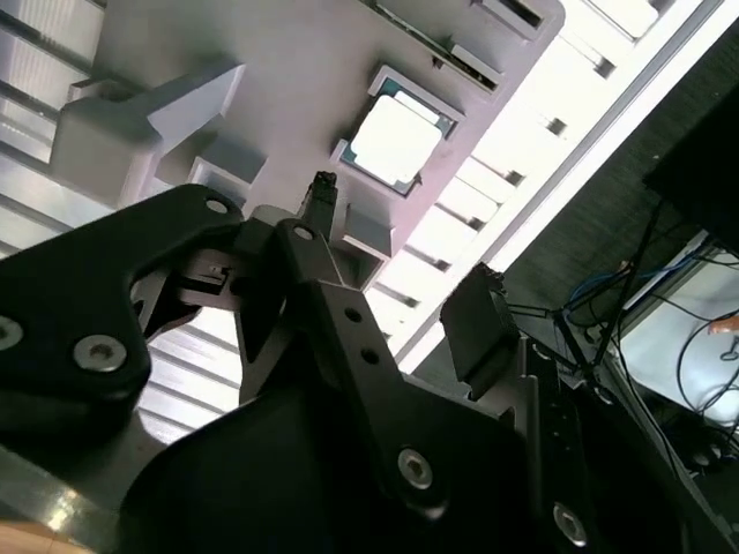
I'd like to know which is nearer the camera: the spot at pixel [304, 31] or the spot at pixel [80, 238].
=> the spot at pixel [80, 238]
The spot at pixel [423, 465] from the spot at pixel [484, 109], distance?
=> 24.8 cm
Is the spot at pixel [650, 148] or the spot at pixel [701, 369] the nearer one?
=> the spot at pixel [650, 148]
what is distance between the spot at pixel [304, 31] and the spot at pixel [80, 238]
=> 21.5 cm
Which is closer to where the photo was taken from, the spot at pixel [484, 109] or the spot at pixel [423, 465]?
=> the spot at pixel [423, 465]
